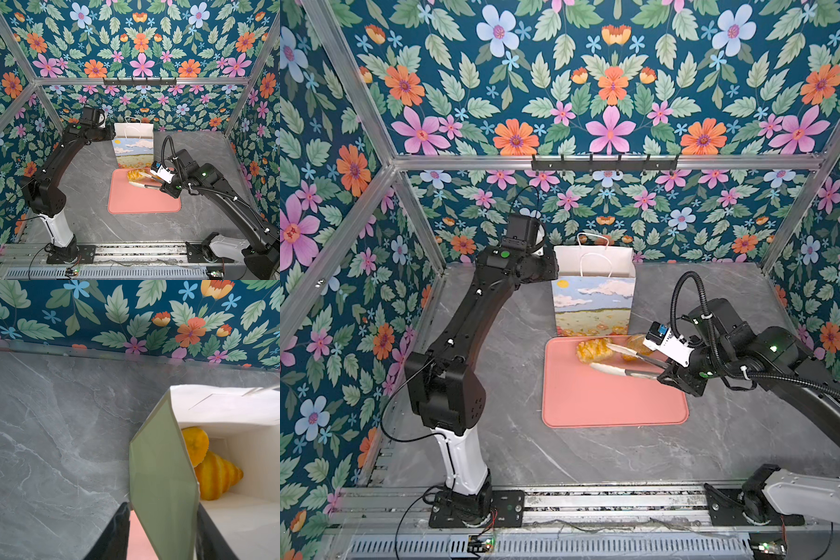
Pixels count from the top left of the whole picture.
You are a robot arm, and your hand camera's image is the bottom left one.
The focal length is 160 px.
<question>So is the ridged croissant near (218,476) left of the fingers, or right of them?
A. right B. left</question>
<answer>A. right</answer>
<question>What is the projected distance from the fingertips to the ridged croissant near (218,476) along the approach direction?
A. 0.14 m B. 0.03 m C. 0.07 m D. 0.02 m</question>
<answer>A. 0.14 m</answer>
